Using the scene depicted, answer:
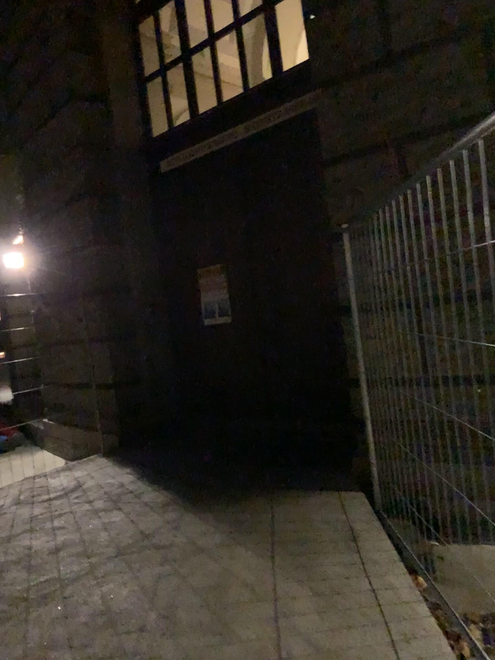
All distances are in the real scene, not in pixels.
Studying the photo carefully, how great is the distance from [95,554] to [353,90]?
3279 mm

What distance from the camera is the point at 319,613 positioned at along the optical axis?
232cm

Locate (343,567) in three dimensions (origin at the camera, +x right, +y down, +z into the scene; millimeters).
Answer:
(464, 1173, 2641)

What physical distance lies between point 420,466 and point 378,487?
83 cm

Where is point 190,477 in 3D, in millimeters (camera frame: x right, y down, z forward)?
(-431, 1197, 4270)

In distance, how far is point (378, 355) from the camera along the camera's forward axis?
3.03 metres

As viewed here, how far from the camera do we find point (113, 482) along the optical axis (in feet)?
14.4

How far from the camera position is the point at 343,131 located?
369 cm

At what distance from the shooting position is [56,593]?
2768 mm

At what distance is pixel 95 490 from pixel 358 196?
2.92 meters

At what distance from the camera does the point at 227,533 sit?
3.17 meters

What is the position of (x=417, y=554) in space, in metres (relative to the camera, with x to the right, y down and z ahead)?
(0.82, 1.11, 2.64)

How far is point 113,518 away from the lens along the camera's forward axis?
3.63 metres

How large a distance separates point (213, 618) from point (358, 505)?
1.25m

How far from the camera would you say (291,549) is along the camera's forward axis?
9.46 feet

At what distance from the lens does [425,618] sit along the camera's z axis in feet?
7.20
